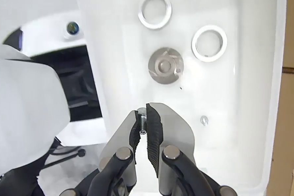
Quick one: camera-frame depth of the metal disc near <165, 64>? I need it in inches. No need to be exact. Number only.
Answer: 9
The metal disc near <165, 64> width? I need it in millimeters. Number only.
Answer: 55
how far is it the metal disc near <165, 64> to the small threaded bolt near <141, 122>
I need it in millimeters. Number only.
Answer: 140
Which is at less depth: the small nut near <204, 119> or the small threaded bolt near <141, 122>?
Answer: small threaded bolt
